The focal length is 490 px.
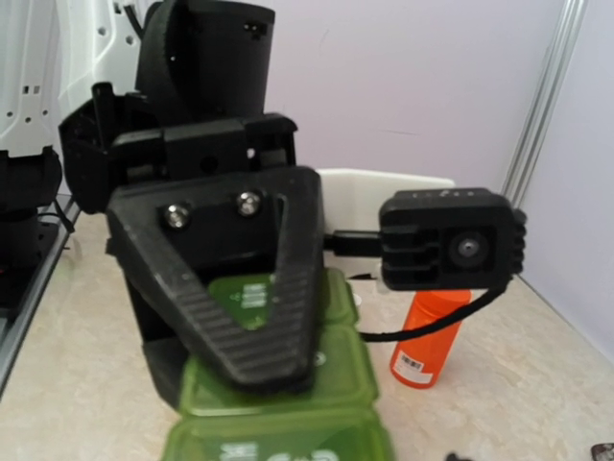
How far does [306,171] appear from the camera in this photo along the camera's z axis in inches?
5.88

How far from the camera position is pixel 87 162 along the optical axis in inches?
10.21

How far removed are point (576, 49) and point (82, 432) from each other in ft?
2.925

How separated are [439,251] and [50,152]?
0.415m

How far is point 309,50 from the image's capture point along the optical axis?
0.698 m

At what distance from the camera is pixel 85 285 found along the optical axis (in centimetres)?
50.9

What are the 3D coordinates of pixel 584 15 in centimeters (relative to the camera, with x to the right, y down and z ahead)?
(48.5, -36.8, 73.0)

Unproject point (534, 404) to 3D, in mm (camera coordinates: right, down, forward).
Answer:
(250, 187, 480)

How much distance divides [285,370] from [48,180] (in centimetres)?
45.0

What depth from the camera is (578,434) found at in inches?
17.53

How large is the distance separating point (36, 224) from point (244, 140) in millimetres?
447

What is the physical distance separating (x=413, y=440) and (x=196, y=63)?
35.5 cm

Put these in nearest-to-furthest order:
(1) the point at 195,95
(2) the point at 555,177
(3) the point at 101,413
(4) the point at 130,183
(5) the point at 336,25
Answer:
1. (4) the point at 130,183
2. (1) the point at 195,95
3. (3) the point at 101,413
4. (5) the point at 336,25
5. (2) the point at 555,177

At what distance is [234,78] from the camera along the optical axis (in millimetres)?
213

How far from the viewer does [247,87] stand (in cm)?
22.0

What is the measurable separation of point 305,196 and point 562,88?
820mm

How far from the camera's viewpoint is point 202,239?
0.139m

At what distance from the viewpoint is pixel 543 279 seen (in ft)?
2.576

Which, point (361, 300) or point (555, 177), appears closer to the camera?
point (361, 300)

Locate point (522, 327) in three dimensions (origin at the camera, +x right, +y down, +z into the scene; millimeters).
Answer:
(305, 133, 637)

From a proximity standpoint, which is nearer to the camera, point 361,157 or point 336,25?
point 336,25

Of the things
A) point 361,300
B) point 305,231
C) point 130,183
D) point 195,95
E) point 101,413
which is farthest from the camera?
point 361,300

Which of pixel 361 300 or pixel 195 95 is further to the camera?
pixel 361 300
